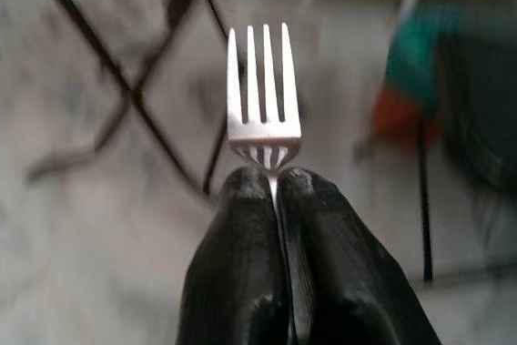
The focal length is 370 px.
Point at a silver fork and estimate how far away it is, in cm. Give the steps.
Position in the image: (267, 143)
Edge pixels: (227, 121), (298, 113)
Size in the image = √((298 − 227)² + (121 − 113)²) = 71 px
Physical size ≈ 2.3 cm
Depth = focal length × physical size / size in the image = 370 × 2.3 / 71 = 12.0 cm
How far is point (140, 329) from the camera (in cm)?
69.9
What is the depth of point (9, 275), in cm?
76.1
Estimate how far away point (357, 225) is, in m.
0.066
